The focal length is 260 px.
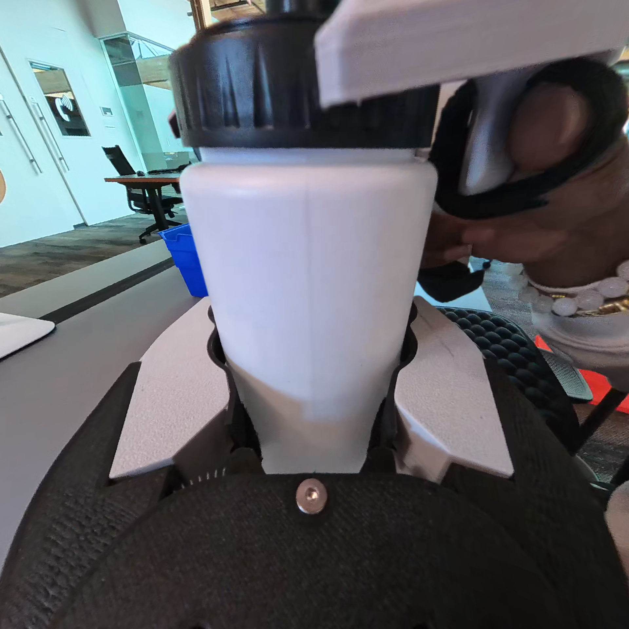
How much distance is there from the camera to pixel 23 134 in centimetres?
332.5

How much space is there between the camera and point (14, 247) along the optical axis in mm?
3282

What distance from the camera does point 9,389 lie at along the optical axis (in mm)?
262

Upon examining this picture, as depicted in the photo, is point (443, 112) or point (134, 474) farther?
point (443, 112)

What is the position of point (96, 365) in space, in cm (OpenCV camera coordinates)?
(-23.7, 5.6, 28.7)

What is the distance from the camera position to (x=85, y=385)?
0.263 m

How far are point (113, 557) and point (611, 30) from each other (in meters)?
0.106

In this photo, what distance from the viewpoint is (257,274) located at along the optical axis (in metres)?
0.062

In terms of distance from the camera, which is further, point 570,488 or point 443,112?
point 443,112

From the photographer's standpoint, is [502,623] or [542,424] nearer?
[502,623]

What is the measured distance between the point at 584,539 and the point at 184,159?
19.772 ft

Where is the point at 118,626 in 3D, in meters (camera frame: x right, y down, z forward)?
(-0.027, 0.043, 0.036)

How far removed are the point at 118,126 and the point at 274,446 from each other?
6.228 meters

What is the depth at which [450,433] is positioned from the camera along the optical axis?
6.4 cm

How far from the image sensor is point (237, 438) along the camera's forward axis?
7.6 cm

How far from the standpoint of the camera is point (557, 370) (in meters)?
0.354

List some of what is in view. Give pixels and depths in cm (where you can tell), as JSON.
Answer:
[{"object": "bead bracelet", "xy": [561, 299]}, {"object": "black ribbed lid", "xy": [245, 88], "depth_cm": 4.7}, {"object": "white bottle", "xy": [306, 255], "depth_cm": 5.8}]

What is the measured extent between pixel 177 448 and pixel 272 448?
0.045m
